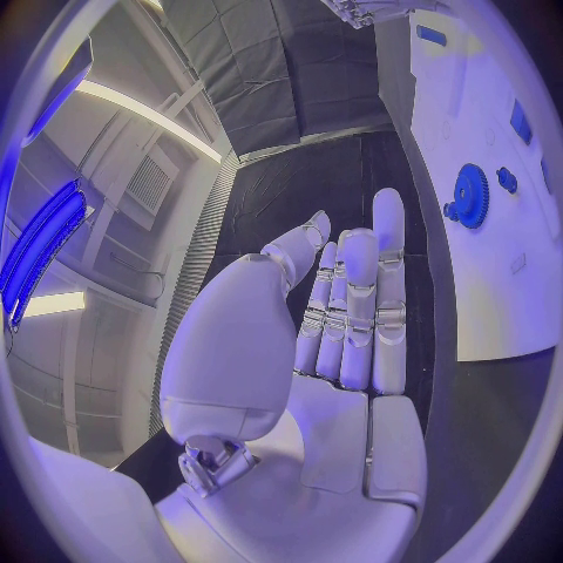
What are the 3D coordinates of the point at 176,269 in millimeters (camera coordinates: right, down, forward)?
(-1014, -104, 1298)

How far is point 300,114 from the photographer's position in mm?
892

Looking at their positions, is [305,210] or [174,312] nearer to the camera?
[305,210]

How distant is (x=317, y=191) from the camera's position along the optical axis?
86.1 cm

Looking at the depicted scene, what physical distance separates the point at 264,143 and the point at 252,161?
0.220 metres

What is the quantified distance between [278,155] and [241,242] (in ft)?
2.229

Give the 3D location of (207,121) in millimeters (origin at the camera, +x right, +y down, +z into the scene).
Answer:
(-1312, -2192, 1991)

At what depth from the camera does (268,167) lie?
115.5 cm

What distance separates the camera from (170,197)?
61.64 inches

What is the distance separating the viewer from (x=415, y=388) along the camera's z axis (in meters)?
0.430

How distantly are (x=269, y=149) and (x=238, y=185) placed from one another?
389mm

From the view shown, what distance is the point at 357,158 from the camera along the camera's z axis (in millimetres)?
807

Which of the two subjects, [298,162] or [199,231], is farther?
[199,231]

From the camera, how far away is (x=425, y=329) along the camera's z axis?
47.8cm

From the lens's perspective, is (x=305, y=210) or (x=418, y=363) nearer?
(x=418, y=363)

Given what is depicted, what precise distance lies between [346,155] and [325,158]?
141 millimetres

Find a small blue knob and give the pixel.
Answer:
(506, 178)

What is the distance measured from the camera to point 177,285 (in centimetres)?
121.5
